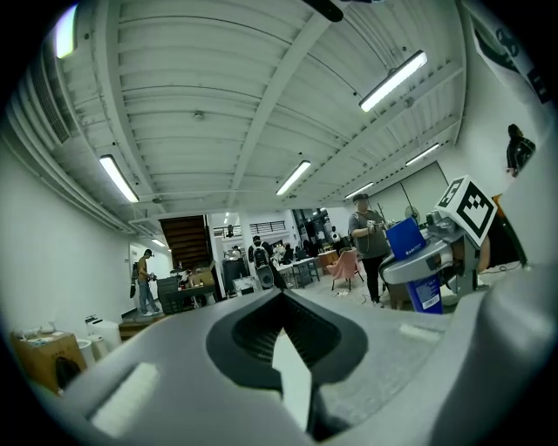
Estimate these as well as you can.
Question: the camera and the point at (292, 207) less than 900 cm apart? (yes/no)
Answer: Yes.

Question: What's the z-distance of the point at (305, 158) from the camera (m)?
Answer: 2.479

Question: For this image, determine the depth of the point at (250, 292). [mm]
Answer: 2558

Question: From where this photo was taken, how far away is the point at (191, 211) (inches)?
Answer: 112.5

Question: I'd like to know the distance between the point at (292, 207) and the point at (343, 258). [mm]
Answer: 2416

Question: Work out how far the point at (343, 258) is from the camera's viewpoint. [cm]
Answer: 243.3

